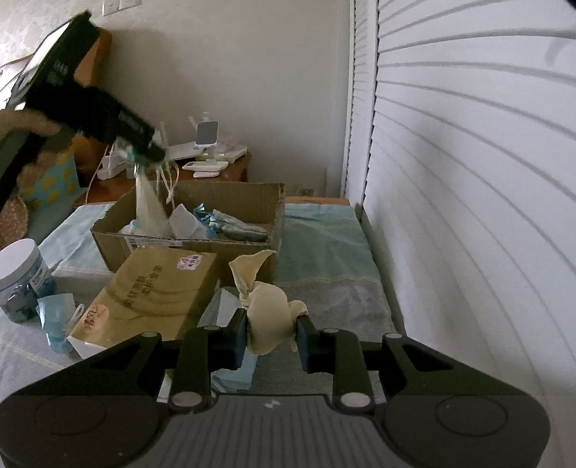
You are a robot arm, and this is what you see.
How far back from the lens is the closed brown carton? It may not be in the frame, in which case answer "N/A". ~8.5 inches
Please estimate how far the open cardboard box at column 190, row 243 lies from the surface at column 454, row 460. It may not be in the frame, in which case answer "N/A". ~10.8 inches
